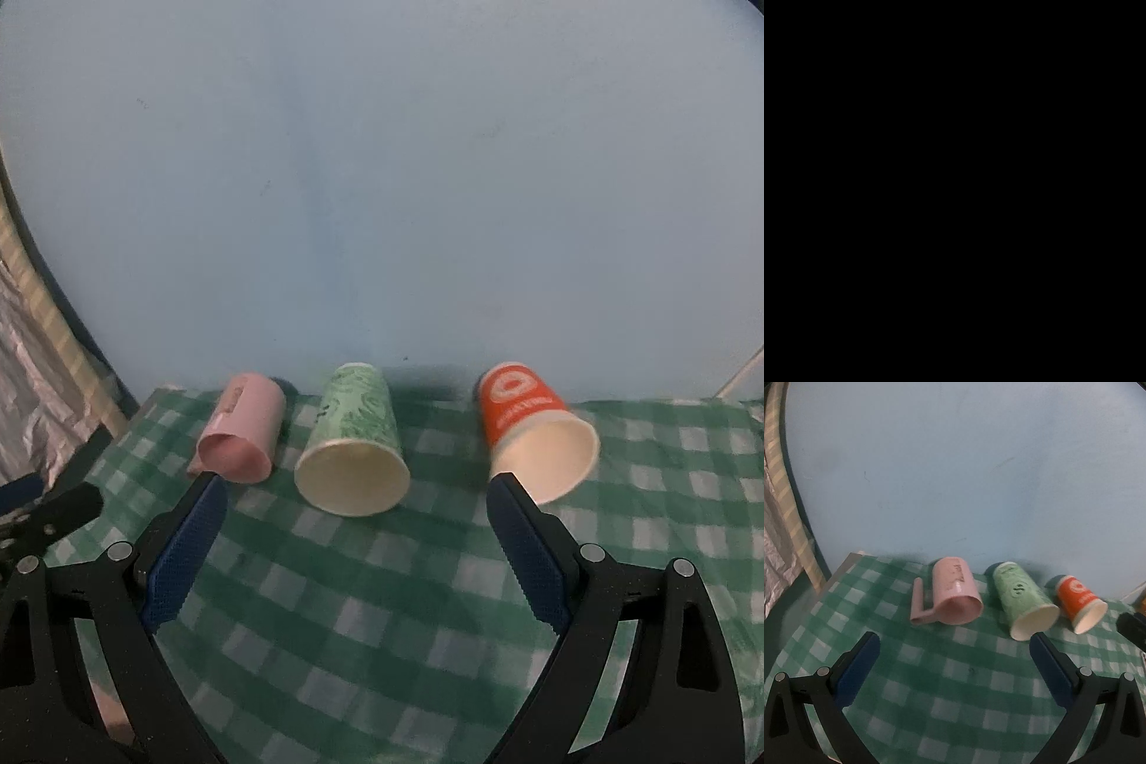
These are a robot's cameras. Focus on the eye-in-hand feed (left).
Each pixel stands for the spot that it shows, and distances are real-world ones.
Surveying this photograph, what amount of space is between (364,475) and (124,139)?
431 mm

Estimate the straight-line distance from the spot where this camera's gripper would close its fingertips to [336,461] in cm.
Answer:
13.6

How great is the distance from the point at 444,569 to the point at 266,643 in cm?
14.8

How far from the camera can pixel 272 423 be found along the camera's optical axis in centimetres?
35.0

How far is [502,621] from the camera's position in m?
0.201

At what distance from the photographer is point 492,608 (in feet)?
0.692

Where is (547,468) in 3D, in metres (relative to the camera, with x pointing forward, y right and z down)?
(0.261, 0.131, 0.067)

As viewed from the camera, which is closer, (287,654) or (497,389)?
(287,654)

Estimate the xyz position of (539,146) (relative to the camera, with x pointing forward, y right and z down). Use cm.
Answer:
(22.1, 12.6, -18.4)

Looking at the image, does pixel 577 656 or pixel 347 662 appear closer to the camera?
pixel 577 656

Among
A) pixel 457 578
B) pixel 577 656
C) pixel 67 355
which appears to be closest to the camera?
pixel 577 656

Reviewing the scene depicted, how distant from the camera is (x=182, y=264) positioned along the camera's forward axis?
37.0cm

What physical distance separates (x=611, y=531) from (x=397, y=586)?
0.578 feet

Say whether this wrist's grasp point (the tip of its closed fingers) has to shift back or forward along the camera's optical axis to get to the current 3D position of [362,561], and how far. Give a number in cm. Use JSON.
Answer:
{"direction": "forward", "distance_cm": 13.1}

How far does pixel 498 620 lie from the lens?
0.202m

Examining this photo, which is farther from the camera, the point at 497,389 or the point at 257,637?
the point at 497,389

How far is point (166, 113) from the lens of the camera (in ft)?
0.765

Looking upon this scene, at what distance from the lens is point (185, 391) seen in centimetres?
49.8

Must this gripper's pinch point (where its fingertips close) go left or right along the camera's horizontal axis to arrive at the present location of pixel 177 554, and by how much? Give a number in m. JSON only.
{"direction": "left", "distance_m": 0.043}

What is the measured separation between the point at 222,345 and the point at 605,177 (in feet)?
1.531

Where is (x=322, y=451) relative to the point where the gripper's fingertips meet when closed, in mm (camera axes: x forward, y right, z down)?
(121, -37, 11)

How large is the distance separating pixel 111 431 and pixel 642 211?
2.640ft

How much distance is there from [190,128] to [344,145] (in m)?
0.158

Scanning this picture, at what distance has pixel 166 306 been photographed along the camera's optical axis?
419 mm

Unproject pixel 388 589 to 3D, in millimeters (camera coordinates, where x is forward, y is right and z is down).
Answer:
(238, 6, 154)

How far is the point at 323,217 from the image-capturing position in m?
0.306

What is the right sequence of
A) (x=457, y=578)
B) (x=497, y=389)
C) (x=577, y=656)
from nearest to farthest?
(x=577, y=656)
(x=457, y=578)
(x=497, y=389)
